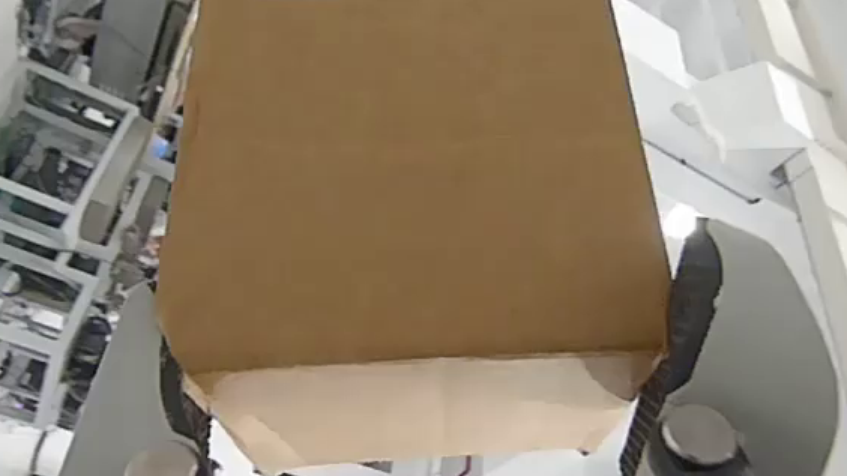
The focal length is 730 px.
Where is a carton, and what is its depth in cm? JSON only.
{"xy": [407, 176], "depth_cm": 11.5}
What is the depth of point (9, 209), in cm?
372.1
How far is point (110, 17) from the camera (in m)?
3.99
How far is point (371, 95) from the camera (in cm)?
12.2
